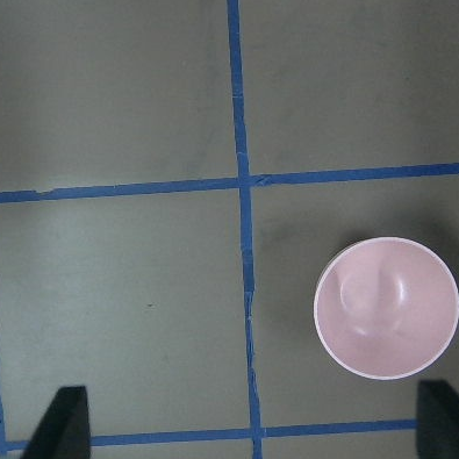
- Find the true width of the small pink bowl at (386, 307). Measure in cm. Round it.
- To grasp the small pink bowl at (386, 307), the gripper must open about 12cm.
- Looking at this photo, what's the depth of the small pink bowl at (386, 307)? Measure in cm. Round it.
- The small pink bowl at (386, 307) is at a depth of 50cm.
